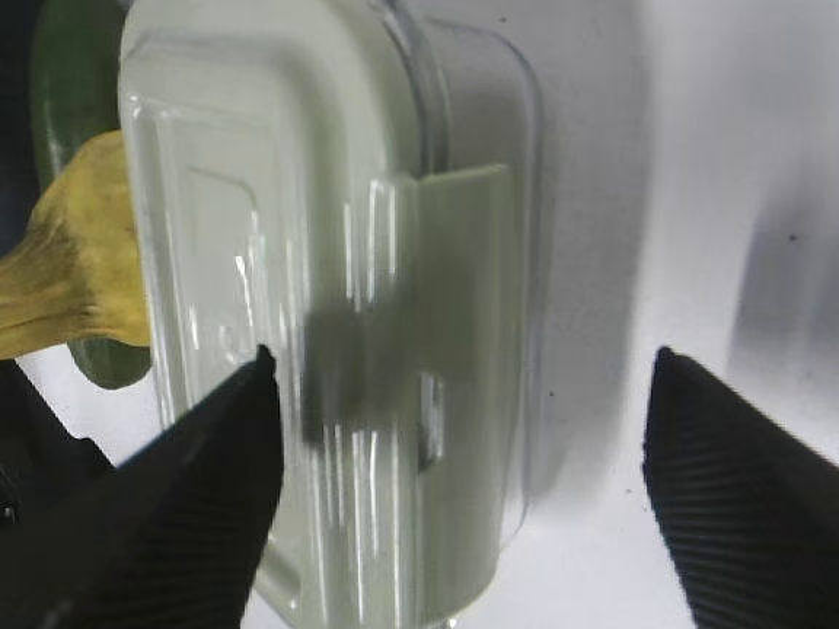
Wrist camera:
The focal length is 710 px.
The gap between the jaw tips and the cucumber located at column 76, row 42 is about 0.23 m.
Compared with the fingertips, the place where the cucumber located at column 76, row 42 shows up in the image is higher.
